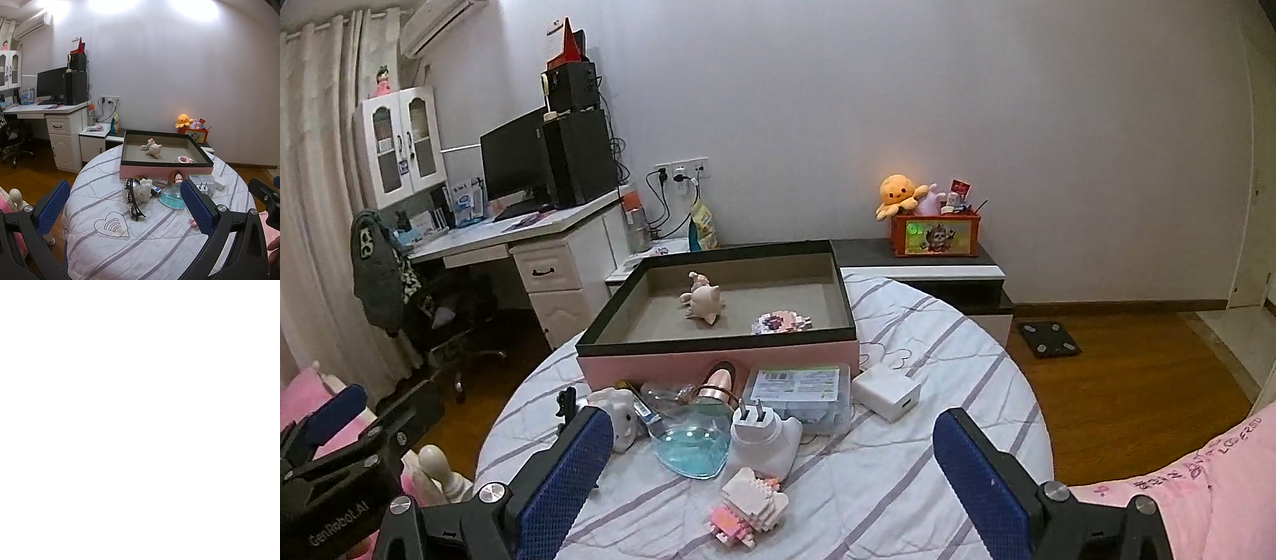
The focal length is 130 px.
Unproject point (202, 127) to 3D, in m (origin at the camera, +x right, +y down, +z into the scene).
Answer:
(0.763, -0.153, 1.493)

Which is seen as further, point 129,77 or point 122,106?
point 122,106

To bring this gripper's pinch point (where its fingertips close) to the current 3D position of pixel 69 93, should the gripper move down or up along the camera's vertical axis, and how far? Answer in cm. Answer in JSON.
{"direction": "up", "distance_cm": 53.2}

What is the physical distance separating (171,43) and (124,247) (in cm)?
173.0

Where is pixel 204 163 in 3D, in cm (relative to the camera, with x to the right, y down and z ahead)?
(19.4, 6.8, 35.5)

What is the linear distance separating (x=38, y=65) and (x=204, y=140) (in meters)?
2.56

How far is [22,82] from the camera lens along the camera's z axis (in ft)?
4.75

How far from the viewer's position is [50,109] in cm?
108.7

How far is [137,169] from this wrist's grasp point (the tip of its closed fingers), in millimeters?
220

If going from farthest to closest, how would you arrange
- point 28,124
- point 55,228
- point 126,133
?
point 28,124 → point 55,228 → point 126,133

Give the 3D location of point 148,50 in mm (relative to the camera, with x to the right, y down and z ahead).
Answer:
(126, -1022, 1281)

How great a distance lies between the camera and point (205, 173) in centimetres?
36.3

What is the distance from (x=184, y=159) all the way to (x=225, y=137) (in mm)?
1599

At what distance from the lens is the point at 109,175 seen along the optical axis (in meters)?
0.36

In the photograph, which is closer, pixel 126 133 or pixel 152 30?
pixel 126 133

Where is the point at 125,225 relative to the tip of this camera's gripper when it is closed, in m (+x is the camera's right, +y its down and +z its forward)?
(-0.007, 0.129, 0.089)

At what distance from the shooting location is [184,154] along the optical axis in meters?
0.51

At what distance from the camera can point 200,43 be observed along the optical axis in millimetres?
1178

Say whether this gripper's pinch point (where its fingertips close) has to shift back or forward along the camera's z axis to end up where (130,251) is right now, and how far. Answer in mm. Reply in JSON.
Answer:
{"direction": "forward", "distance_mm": 36}

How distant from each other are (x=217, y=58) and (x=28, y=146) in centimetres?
294.2

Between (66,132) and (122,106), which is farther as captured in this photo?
(122,106)

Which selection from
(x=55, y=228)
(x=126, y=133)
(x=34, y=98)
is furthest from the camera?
(x=34, y=98)

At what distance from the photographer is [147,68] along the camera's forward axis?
1367 mm

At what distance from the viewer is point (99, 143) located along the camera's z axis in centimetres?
133.9

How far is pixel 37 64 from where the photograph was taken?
1338 mm

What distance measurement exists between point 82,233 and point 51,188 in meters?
1.22

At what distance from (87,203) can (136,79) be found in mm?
1444
